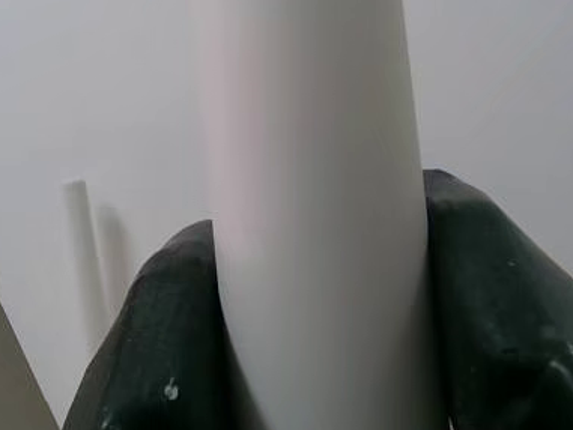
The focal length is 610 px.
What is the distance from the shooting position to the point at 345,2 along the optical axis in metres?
0.068

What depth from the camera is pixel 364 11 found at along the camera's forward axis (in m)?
0.069

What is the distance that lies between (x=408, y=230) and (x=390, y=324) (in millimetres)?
11

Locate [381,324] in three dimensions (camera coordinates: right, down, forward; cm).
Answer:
(1.0, 1.2, 6.9)

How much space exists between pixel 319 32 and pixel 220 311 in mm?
34

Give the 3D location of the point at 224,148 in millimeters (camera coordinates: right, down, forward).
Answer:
(-7, -8, 71)

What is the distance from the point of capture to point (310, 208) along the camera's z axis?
0.067 m

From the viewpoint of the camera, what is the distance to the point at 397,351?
0.070 meters

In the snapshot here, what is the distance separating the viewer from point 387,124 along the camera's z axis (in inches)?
2.77

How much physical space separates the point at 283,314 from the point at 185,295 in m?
0.011

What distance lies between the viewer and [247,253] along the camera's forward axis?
2.75 inches

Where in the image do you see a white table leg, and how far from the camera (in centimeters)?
(298,51), 6.7 centimeters

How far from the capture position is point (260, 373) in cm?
6.9

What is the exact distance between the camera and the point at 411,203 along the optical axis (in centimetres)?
7.2
